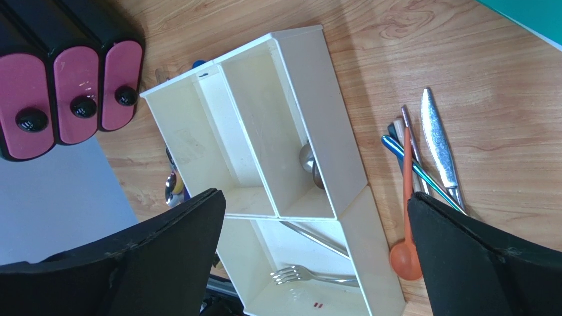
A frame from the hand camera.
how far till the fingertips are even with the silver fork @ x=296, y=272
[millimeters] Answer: 86 millimeters.
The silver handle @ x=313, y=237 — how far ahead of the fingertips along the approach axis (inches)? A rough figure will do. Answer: 4 inches.
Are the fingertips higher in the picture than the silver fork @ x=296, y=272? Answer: Yes.
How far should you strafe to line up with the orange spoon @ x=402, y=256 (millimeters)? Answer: Right 95 millimeters.
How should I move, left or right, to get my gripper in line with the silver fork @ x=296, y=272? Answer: Left.
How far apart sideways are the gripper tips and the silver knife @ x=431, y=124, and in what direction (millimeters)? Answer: Right 101 millimeters.
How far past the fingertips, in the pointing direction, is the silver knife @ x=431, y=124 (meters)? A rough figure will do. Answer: 0.12 meters.
